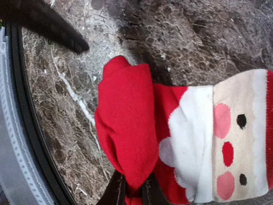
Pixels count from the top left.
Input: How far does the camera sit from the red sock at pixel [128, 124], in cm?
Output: About 7.0 cm from the camera.
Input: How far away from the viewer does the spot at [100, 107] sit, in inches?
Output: Maybe 3.0 in.
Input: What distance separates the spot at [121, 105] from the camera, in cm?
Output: 7.1 cm or so.
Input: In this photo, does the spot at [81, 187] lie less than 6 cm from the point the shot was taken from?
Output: No.
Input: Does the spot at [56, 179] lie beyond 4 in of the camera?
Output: Yes.
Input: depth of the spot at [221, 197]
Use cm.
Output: 6.4 cm.
